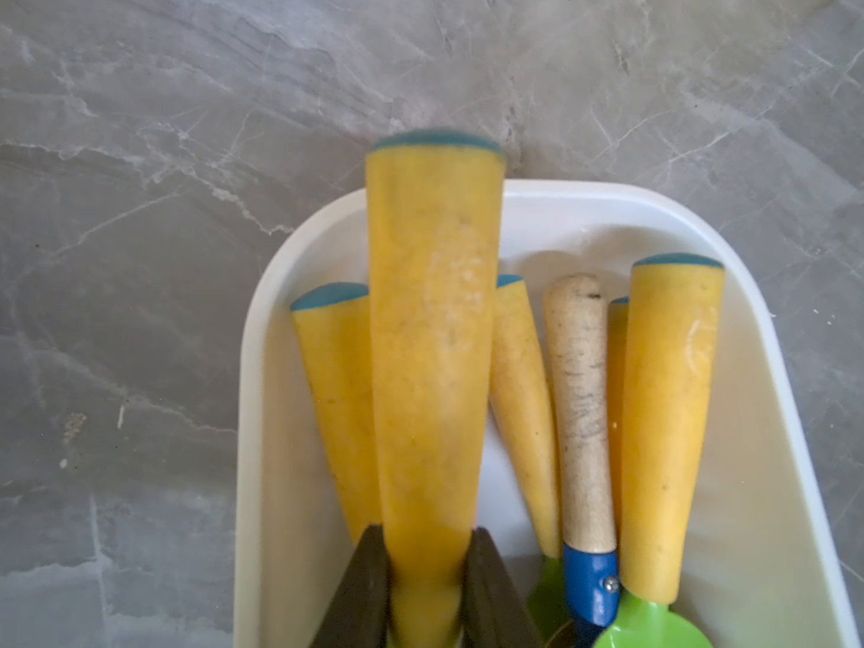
**Question:** You're looking through the wrist camera. How would you move to aim straight at the blue collar seen at (x=591, y=586), in cm? Answer in JSON. Count left and up as positive.
**Answer:** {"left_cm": -6, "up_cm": -5}

**Question:** You're looking through the wrist camera. How would you move to aim straight at the shovel seen at (x=433, y=380), in cm? Answer in JSON. Use signs: + is left and up.
**Answer:** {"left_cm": 0, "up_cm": 5}

**Question:** Along the approach vector, what's the offset from the TCP to the blue collar seen at (x=591, y=586), in cm? Answer in JSON.
**Answer:** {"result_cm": 2}

